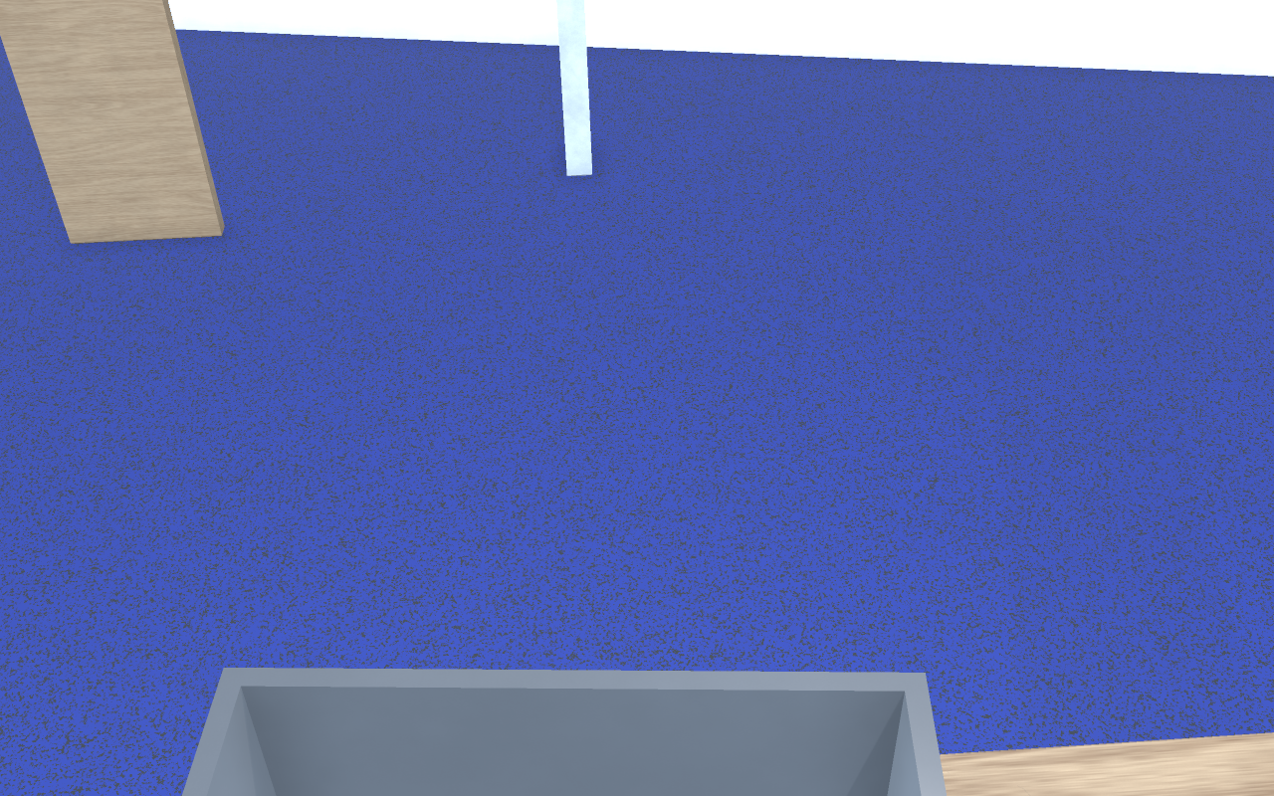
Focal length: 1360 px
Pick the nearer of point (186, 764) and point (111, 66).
point (186, 764)

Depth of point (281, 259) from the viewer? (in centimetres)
about 247 centimeters

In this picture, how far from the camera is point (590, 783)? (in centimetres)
about 62 centimeters

